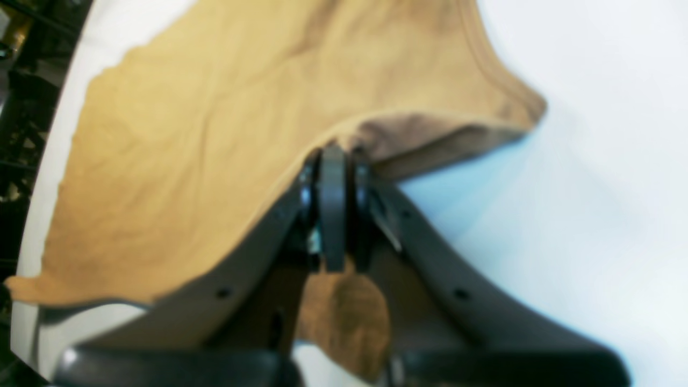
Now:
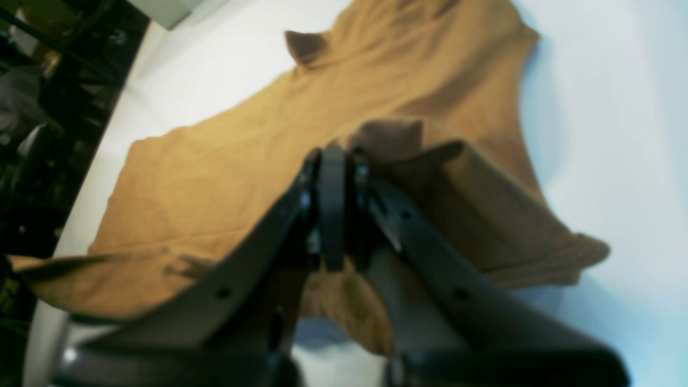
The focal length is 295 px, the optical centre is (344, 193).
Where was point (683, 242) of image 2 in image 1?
out of view
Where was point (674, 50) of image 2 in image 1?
out of view
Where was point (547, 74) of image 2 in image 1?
out of view
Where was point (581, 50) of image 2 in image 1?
out of view
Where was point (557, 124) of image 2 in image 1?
out of view
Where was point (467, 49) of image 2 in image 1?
out of view
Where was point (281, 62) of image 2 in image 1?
out of view
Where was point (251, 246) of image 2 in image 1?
on the gripper
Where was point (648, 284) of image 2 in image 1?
[553, 19]
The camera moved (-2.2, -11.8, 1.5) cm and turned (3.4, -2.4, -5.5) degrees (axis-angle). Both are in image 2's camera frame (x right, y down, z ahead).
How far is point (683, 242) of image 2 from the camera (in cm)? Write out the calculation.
In image 1: out of view, so can't triangulate
Depth ≈ 14.1 cm
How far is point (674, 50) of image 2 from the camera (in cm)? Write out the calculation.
In image 1: out of view, so can't triangulate
Depth ≈ 17.0 cm
